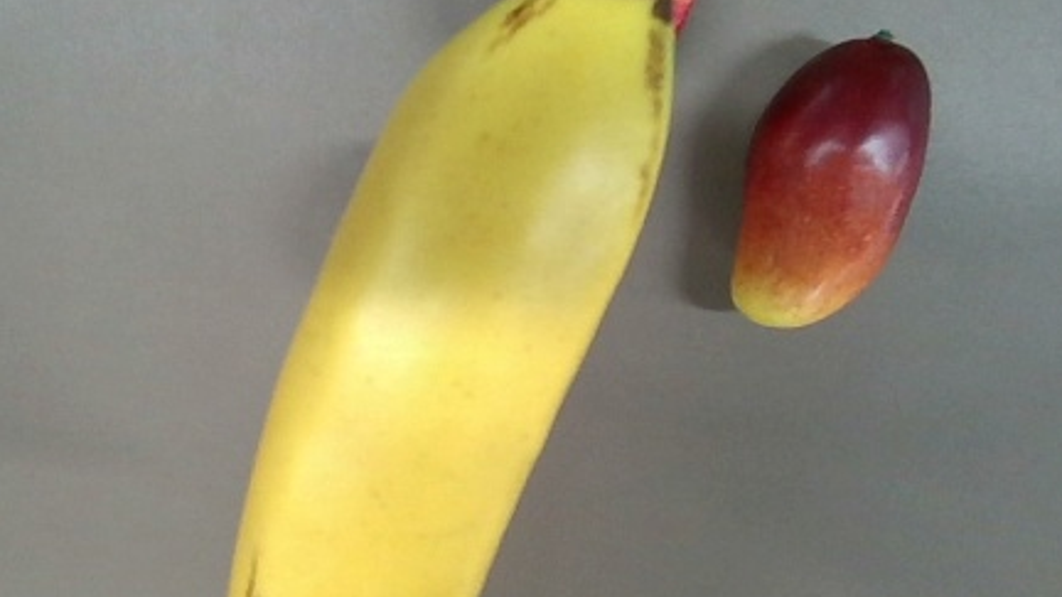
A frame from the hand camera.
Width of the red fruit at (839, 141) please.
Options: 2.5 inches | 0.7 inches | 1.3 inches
2.5 inches

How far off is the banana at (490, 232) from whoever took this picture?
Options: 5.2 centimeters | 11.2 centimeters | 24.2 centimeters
11.2 centimeters

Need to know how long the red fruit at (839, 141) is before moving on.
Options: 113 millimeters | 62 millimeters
113 millimeters

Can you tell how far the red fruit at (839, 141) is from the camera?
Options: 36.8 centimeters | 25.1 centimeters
36.8 centimeters

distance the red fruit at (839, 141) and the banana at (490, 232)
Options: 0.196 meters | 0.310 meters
0.310 meters

